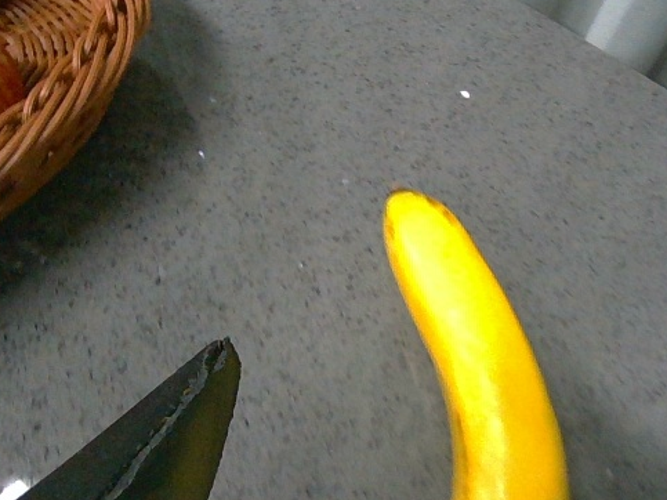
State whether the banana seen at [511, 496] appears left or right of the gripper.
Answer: Right
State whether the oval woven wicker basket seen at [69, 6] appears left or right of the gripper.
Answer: Left
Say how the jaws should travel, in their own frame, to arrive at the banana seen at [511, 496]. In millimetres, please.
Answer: Right: 28 millimetres, down: 93 millimetres, forward: 33 millimetres
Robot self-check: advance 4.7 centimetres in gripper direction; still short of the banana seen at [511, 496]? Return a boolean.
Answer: False
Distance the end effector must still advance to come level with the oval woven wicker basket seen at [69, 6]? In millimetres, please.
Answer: 247 millimetres
